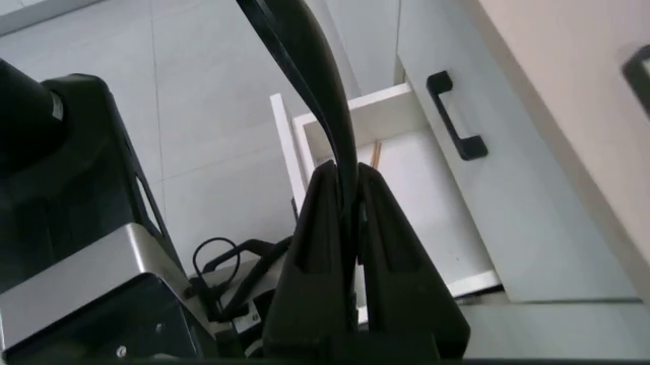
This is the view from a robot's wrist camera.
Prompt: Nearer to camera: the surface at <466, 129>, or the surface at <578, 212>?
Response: The surface at <578, 212>

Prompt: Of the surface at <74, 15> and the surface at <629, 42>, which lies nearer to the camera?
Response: The surface at <629, 42>

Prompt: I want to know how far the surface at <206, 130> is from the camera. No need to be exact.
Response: 1256 mm

